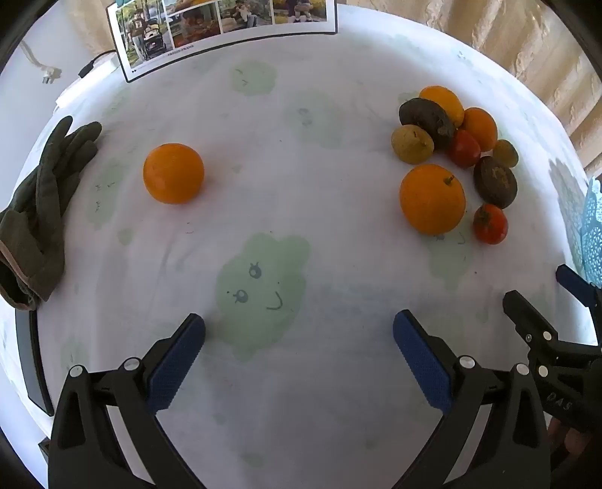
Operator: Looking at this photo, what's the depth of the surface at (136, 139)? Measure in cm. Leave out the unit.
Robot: 15.0
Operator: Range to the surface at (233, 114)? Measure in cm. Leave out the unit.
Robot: 15.2
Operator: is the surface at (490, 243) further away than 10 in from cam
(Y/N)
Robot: N
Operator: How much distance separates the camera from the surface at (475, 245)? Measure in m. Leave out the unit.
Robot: 0.122
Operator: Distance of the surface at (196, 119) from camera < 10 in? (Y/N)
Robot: Y
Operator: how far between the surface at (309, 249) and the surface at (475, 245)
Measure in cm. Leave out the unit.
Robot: 11.3
